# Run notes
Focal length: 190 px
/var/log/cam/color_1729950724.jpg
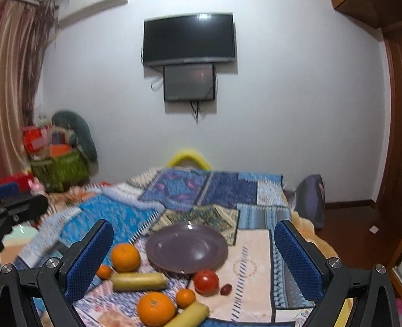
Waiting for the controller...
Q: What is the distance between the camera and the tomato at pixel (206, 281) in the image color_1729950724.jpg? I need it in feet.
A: 1.0 feet
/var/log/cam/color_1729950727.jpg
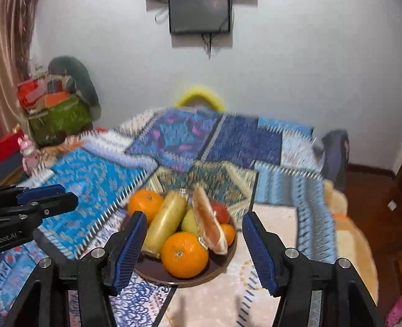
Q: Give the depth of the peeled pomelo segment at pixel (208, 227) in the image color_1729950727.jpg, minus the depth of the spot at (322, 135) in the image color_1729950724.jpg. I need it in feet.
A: -3.8 feet
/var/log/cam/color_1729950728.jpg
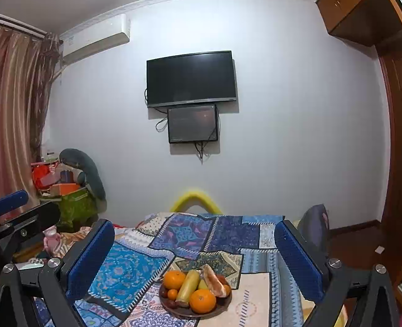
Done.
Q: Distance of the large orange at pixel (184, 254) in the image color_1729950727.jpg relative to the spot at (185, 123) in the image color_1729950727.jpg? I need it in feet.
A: 1.5 feet
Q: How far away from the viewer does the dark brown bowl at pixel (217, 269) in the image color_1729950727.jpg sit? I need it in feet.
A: 0.8 feet
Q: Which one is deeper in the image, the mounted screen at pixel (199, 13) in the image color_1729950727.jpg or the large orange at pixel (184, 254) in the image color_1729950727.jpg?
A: the mounted screen
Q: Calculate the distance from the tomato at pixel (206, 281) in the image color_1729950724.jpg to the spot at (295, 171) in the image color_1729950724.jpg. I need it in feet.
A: 4.8 feet
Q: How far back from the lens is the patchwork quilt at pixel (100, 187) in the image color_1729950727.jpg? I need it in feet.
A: 1.2 feet
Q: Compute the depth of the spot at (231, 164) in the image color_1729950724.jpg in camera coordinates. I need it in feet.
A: 5.1 feet
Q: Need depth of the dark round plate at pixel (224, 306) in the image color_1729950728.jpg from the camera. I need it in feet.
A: 1.2 feet
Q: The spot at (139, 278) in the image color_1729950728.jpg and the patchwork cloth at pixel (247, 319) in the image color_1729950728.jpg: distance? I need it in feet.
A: 1.1 feet
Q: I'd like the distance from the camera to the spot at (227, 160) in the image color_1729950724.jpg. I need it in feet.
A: 5.1 feet
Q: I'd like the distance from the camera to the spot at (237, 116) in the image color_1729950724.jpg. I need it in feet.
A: 4.8 feet
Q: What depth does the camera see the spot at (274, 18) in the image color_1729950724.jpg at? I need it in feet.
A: 3.9 feet
